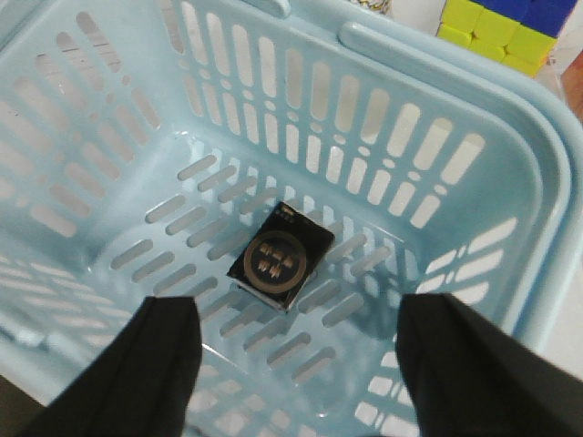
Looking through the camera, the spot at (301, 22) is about 0.248 m away.
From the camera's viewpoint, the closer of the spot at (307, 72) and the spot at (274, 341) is the spot at (307, 72).
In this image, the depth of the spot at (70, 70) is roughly 0.290 m.
